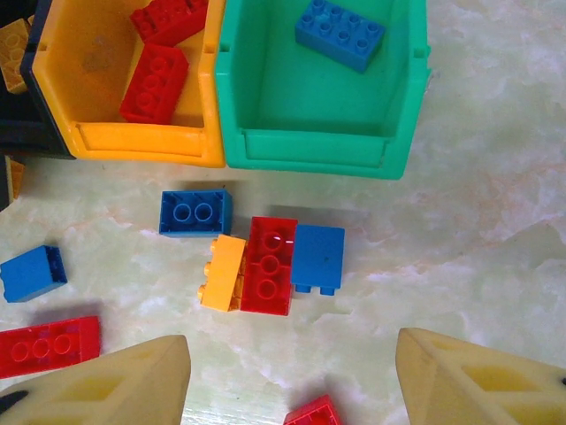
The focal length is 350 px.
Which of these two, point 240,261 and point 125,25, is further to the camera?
point 125,25

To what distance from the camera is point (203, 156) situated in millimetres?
239

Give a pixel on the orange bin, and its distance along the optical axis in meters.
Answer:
(133, 142), 0.245 meters

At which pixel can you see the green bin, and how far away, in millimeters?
[309, 146], 226 millimeters

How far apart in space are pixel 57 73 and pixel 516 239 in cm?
33.2

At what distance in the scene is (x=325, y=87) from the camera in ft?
0.91

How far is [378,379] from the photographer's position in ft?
0.75

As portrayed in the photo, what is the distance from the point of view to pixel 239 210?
266 mm

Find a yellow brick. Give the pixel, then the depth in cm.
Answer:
(222, 272), 22.5 cm

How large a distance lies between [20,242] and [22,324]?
0.07 meters

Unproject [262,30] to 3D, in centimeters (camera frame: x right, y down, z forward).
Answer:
(-1.8, -14.4, 27.0)

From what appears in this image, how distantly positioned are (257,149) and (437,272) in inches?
5.92

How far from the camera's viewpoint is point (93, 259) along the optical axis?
0.27m

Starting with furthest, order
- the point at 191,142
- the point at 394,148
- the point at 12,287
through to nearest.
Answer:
the point at 12,287, the point at 191,142, the point at 394,148

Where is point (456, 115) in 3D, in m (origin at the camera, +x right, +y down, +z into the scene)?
(0.131, -0.075, 0.262)

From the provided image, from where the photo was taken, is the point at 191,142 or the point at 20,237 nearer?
the point at 191,142

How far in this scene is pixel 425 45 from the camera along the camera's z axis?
7.57 inches

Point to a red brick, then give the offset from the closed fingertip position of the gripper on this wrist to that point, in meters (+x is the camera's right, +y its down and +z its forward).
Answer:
(269, 265), offset (-0.013, -0.001, 0.142)

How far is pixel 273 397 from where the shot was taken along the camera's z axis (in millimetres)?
234

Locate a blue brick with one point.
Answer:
[317,258]

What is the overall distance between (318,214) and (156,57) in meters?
0.18

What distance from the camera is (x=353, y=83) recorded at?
0.900 feet
